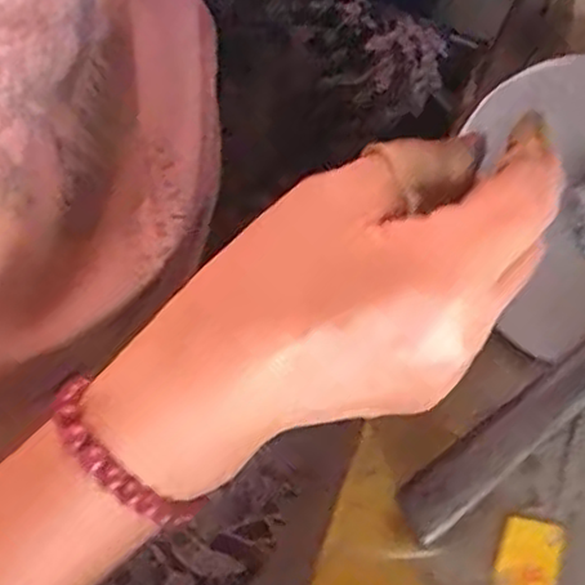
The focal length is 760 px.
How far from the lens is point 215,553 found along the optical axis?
1.266 ft

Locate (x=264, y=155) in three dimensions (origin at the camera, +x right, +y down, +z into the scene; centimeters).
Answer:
(-1.6, -8.4, 48.2)

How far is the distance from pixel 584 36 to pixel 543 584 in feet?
0.71

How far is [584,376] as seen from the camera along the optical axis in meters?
0.29

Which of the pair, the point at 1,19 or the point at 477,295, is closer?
the point at 477,295

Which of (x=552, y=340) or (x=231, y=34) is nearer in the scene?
(x=552, y=340)

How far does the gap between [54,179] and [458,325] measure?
0.527 ft

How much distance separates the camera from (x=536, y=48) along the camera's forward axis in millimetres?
306

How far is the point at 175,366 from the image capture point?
0.23m

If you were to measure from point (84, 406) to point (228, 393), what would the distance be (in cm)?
4.4

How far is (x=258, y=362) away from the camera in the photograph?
22.5cm

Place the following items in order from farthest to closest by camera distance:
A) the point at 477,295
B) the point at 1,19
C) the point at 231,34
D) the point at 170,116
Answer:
1. the point at 231,34
2. the point at 170,116
3. the point at 1,19
4. the point at 477,295

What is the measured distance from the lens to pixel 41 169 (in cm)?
28.7

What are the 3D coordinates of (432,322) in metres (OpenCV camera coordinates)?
(0.041, 0.009, 0.221)

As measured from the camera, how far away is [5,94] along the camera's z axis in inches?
10.74

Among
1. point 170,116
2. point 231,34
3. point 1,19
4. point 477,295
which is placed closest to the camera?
point 477,295

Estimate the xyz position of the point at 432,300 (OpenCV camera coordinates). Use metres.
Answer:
(0.041, 0.002, 0.219)

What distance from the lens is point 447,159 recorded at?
0.25m

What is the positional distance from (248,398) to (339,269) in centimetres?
4.7

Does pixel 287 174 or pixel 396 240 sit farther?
pixel 287 174

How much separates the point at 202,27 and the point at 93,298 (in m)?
0.17

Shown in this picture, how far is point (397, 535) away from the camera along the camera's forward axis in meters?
0.28
